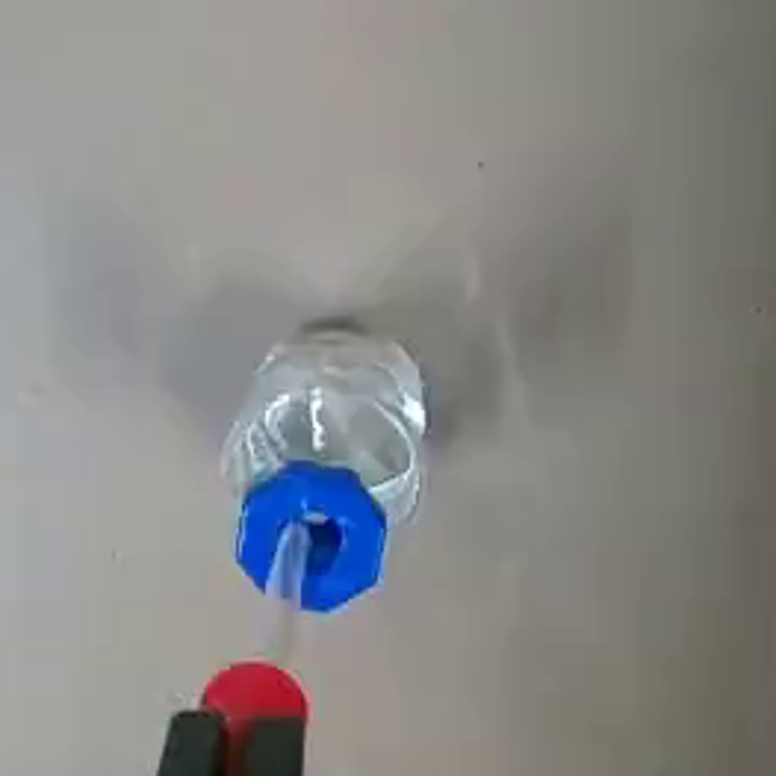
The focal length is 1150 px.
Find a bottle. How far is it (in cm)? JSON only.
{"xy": [323, 452], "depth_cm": 28.1}
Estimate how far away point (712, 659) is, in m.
0.376
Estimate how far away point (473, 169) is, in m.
0.339
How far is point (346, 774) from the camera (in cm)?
40.3
